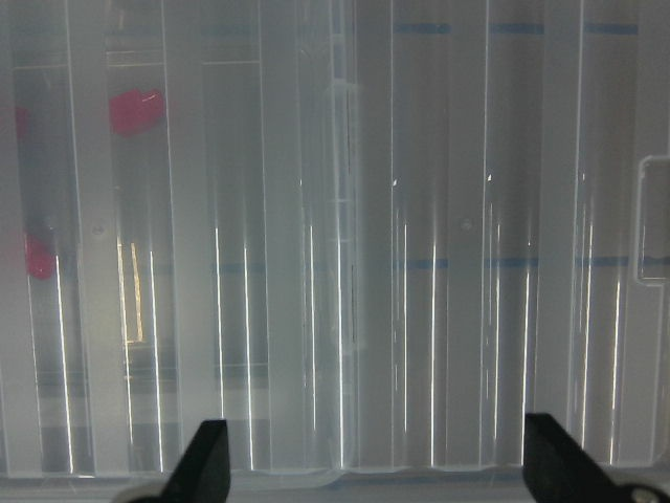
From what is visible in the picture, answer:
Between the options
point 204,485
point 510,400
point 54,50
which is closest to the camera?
point 204,485

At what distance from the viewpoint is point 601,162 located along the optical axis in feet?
1.68

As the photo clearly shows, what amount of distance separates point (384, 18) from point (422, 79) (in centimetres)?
7.0

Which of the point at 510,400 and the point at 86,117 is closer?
the point at 86,117

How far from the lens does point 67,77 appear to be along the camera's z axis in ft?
1.55

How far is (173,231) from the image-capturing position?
1.619ft

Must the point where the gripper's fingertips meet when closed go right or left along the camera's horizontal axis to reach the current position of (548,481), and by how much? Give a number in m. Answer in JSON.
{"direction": "right", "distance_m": 0.044}

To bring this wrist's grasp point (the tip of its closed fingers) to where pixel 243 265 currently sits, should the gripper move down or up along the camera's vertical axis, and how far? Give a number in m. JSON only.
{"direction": "up", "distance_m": 0.043}

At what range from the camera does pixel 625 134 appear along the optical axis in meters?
0.51

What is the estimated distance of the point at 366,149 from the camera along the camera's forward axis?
499 millimetres

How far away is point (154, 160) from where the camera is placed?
19.13 inches

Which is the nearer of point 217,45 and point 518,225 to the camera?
point 217,45

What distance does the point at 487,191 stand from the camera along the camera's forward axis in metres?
0.51

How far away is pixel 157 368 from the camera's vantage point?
505mm

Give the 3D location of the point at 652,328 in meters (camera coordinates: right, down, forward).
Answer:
(0.346, 0.084, 0.532)

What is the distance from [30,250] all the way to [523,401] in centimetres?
53.9

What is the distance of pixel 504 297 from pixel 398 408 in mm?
165

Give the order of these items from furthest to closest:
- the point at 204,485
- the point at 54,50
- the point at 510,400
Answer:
the point at 510,400
the point at 54,50
the point at 204,485

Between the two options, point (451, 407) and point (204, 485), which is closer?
point (204, 485)

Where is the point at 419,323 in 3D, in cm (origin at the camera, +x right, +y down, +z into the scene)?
(8.7, 7.6, 51.9)

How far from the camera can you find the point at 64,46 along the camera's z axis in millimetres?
471

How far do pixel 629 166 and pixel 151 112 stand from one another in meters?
0.50

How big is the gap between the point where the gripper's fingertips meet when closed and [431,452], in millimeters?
414

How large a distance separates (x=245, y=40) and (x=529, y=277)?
380 millimetres

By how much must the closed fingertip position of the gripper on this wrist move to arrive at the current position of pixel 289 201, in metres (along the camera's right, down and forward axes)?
(-0.060, -0.108, 0.336)

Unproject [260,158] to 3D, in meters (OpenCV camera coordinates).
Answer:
(-0.078, -0.093, 0.491)

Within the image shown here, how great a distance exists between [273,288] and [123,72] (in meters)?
0.26
